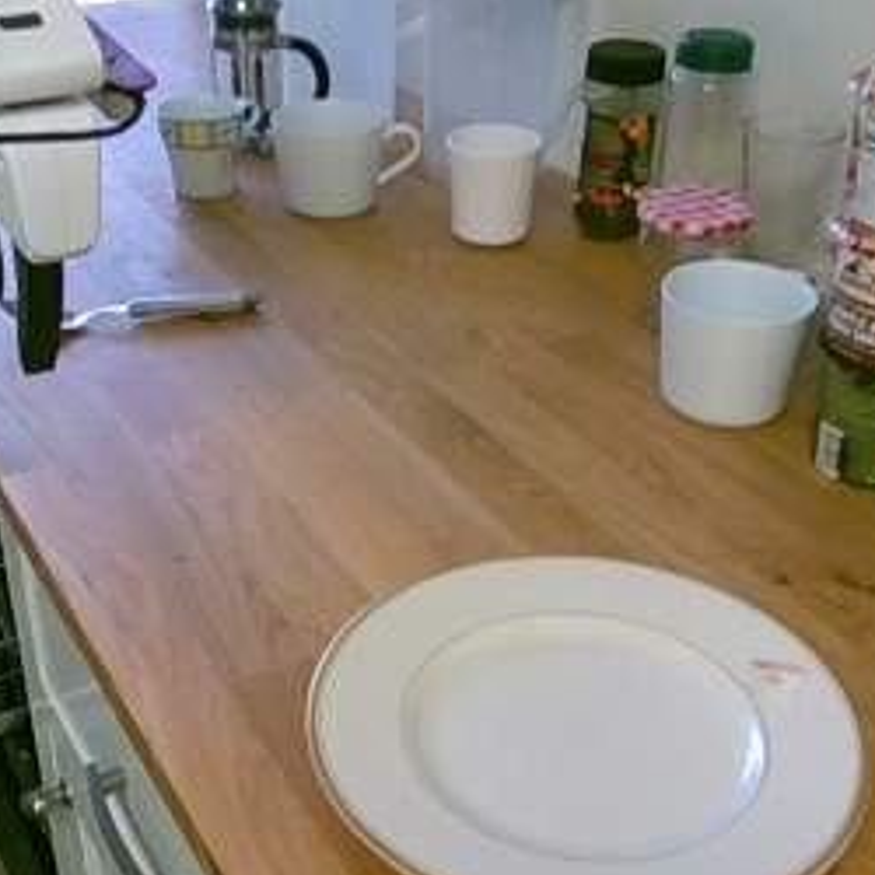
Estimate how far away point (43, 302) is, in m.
0.731
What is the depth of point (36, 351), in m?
0.753
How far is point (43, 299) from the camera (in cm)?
72.9
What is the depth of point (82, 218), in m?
0.665
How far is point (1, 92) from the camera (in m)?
0.621
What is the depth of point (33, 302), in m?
0.727
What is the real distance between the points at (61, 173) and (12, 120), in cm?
3.2
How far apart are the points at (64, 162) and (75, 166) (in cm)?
0.6
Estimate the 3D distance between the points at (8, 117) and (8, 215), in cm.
6.0
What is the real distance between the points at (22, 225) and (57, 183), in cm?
2.7
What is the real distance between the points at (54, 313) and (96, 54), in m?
0.153
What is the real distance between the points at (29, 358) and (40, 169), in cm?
14.1
